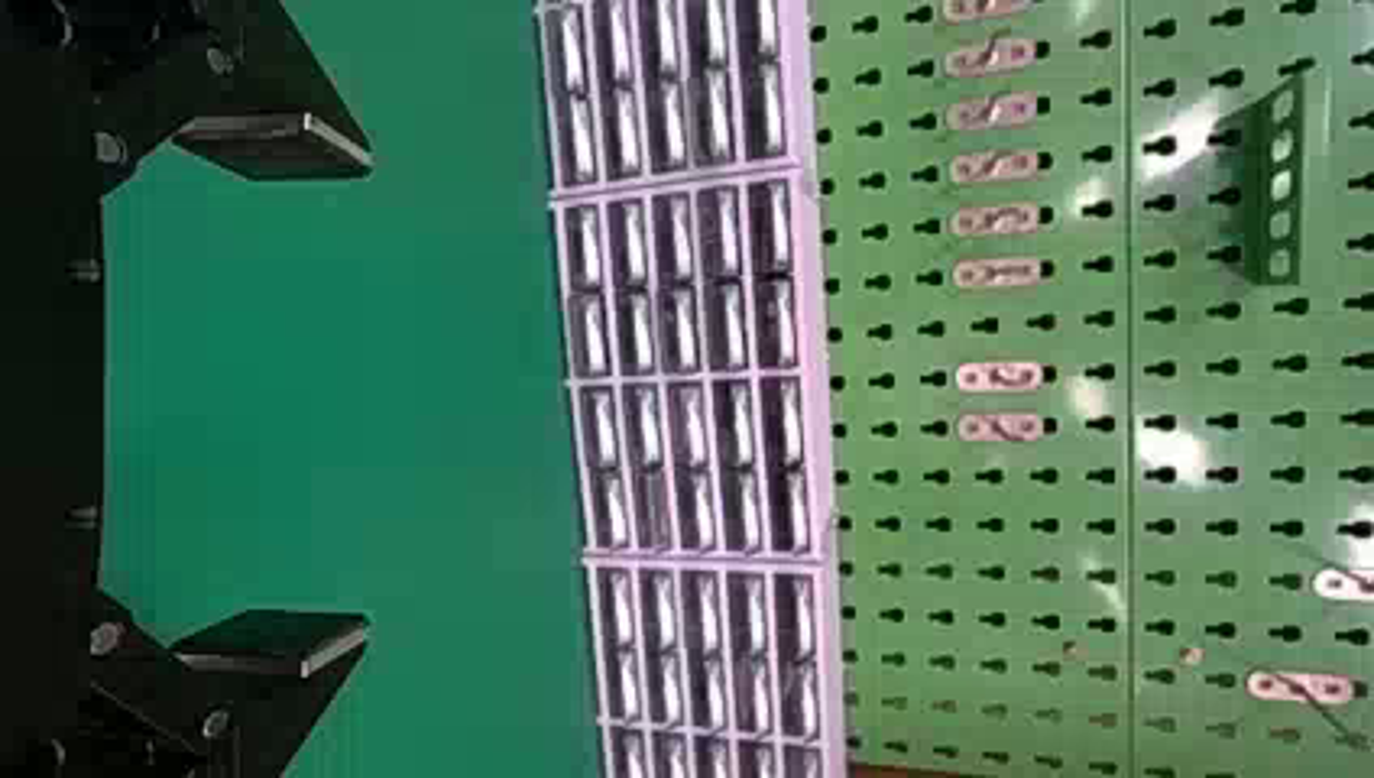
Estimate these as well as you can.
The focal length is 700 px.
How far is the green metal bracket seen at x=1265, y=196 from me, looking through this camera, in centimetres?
57.7cm
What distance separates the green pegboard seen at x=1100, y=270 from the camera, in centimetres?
64.3cm
